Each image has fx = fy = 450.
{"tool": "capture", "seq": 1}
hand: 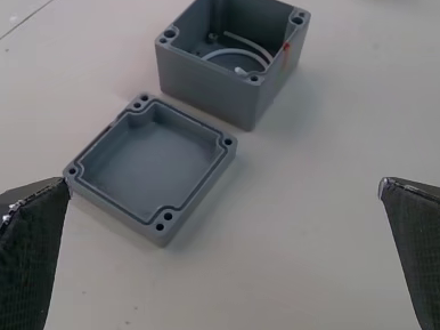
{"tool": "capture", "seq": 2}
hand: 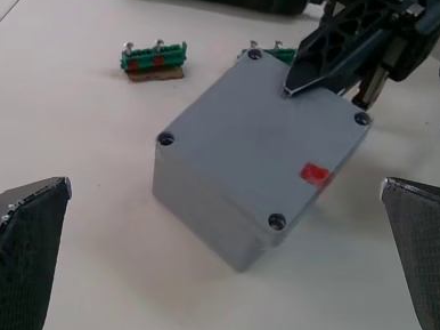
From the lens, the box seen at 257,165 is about 7.8 inches away.
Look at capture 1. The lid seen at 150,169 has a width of 2.9 inches.
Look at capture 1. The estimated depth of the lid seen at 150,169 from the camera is 10.5 inches.
